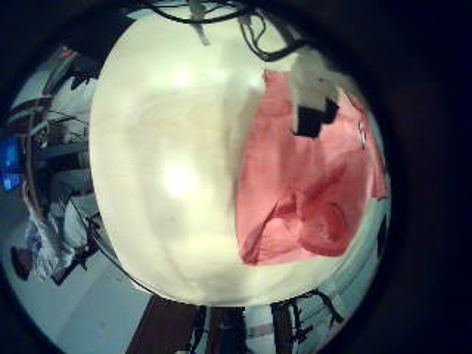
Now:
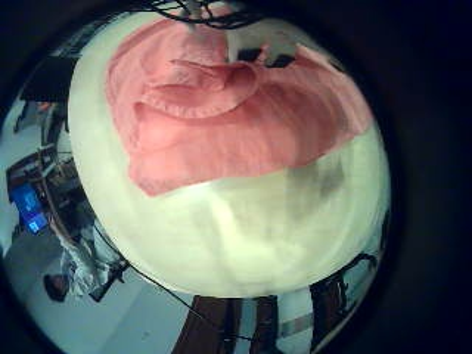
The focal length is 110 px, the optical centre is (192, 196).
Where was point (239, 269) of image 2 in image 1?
[239, 290]
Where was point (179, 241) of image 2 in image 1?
[211, 273]
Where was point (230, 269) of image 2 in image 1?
[233, 290]
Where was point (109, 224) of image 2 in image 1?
[126, 243]
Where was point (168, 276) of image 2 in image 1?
[172, 290]
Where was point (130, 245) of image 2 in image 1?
[145, 265]
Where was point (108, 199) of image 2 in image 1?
[145, 228]
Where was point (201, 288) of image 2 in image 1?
[197, 299]
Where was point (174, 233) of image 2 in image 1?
[211, 269]
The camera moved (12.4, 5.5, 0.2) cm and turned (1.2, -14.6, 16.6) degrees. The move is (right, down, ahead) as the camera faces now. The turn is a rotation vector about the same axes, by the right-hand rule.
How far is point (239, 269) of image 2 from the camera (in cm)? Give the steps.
In image 1: (239, 290)
Lens distortion: too large to triangulate
Depth by eye ~ 13.4 cm
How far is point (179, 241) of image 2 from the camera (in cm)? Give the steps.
In image 1: (211, 273)
Lens distortion: too large to triangulate
Depth by eye ~ 14.0 cm
